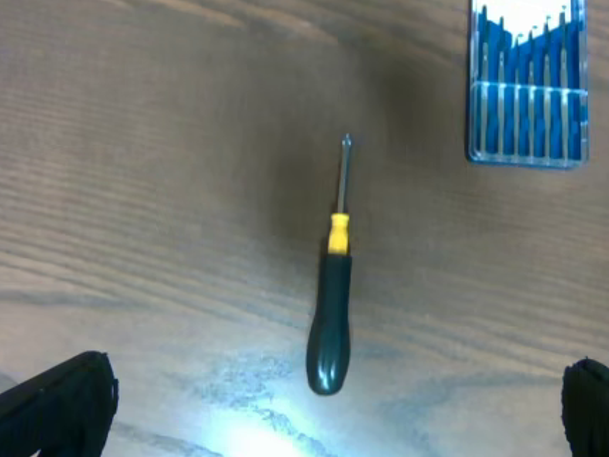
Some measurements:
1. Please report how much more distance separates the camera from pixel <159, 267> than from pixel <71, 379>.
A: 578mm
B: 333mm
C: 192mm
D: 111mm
C
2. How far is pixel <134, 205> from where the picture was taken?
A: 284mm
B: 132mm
A
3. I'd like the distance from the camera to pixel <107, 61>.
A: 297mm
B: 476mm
A
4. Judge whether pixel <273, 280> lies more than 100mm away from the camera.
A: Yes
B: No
A
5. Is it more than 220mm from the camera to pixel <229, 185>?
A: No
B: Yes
B
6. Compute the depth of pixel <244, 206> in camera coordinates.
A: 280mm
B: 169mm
A
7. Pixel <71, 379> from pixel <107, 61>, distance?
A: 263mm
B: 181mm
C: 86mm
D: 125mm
A
